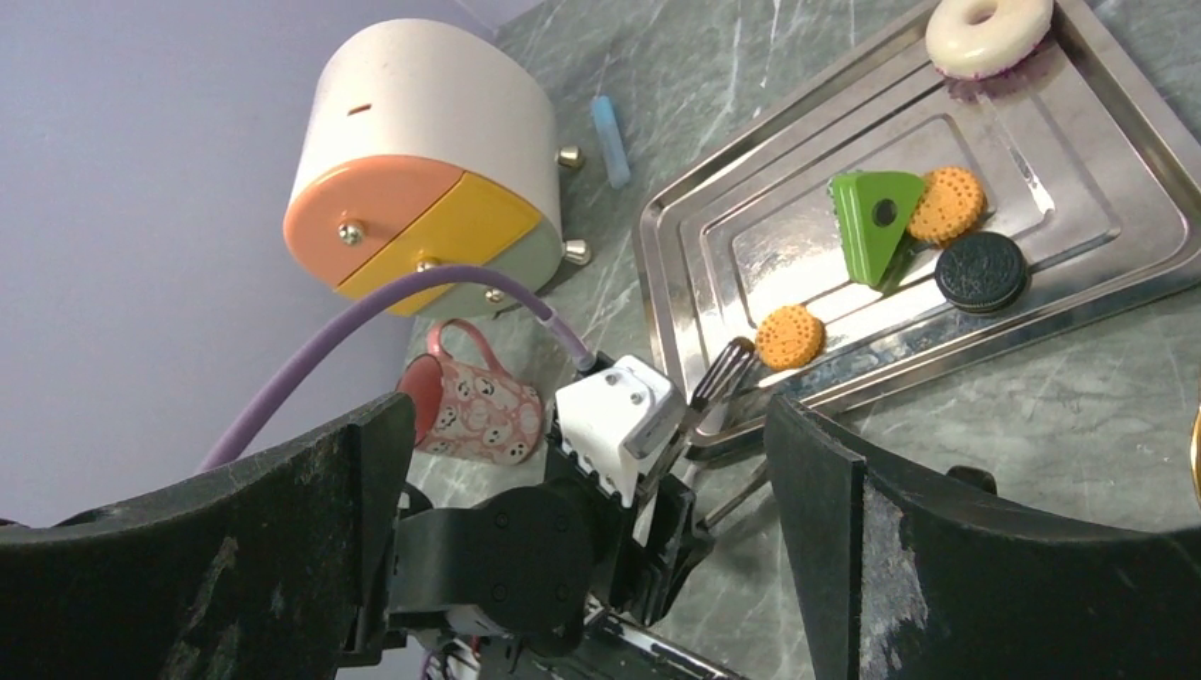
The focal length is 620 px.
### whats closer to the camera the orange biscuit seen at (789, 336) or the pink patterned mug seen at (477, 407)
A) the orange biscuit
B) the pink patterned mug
A)

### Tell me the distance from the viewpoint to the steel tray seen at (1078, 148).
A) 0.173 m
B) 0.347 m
B)

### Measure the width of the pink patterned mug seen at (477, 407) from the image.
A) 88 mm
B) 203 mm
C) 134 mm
C)

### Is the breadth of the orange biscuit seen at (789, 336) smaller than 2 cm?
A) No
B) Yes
A)

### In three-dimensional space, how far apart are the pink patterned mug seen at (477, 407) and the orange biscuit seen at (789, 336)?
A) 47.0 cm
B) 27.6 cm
B)

